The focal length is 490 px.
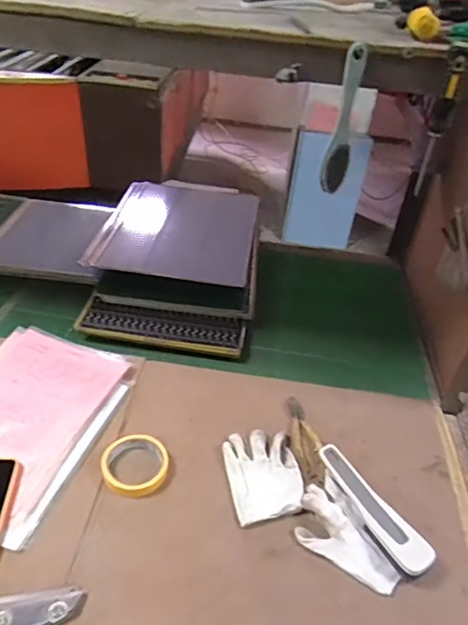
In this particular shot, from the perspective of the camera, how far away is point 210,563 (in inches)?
24.97

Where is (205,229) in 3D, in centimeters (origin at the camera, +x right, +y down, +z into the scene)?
(-7.4, -21.3, 124.9)

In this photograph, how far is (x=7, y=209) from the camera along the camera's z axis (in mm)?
1363

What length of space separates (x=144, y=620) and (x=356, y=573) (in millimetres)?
269

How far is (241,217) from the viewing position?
1.278 meters

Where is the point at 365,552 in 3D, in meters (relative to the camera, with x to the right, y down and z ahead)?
(0.174, 0.317, 0.643)

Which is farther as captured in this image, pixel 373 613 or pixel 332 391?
pixel 332 391

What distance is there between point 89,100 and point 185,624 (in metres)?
2.118

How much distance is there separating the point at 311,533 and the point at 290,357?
40.9cm

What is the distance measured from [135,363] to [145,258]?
34.9 cm

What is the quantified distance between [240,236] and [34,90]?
1.452 m

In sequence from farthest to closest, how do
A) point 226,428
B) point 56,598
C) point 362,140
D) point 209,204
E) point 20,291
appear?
point 362,140 → point 209,204 → point 20,291 → point 226,428 → point 56,598

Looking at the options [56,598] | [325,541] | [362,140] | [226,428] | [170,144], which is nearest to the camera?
[56,598]

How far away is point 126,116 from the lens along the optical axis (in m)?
2.195

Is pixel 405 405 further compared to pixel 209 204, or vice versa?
pixel 209 204

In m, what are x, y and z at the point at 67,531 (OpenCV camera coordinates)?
(-0.219, 0.288, 0.643)

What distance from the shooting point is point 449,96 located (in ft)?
1.766

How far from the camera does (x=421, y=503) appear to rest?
0.725 metres

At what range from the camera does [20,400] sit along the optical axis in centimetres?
78.9

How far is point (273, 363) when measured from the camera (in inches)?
39.43

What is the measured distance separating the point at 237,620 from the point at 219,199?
3.552 feet

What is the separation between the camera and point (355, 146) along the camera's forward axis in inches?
103.21
